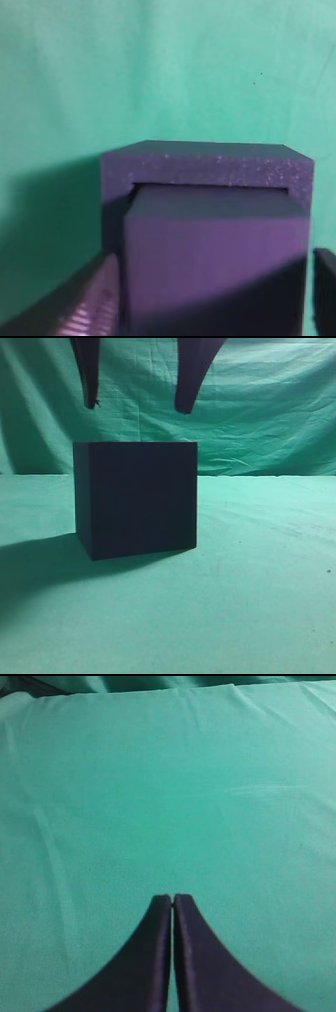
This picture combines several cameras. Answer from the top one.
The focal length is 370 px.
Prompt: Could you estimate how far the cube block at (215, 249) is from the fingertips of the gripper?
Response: Close to 1.7 cm.

